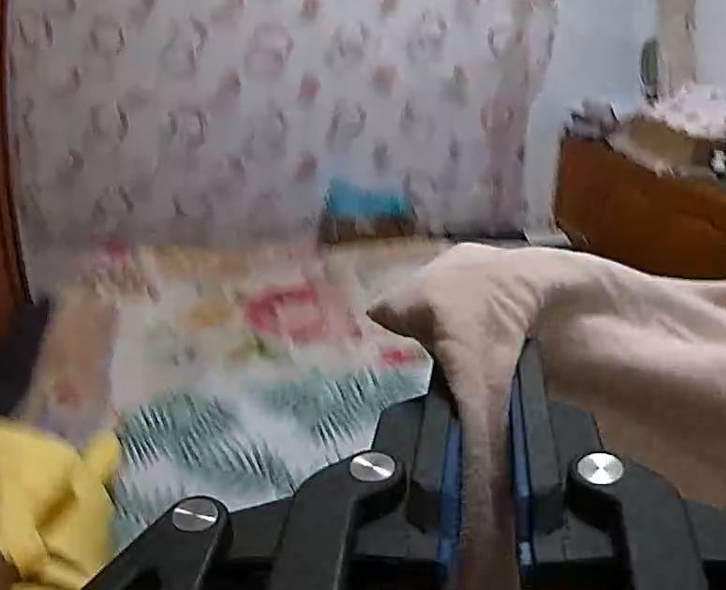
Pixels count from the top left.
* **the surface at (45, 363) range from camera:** 1.0m.
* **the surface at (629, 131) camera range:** 2.0m.
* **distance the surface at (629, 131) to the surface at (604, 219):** 0.4m.
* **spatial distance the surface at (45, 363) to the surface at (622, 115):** 2.1m.
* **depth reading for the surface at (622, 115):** 2.0m.
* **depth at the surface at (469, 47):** 2.1m.
